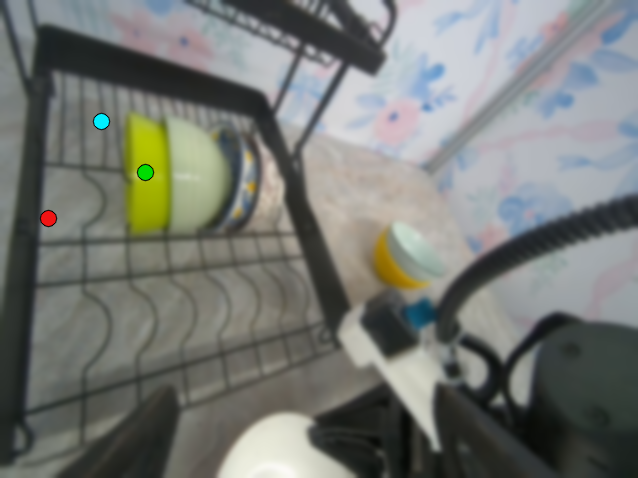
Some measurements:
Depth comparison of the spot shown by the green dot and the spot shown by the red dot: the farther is the spot shown by the red dot.
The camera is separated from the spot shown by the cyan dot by 33.0cm.
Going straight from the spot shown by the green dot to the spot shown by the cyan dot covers 19.8cm.
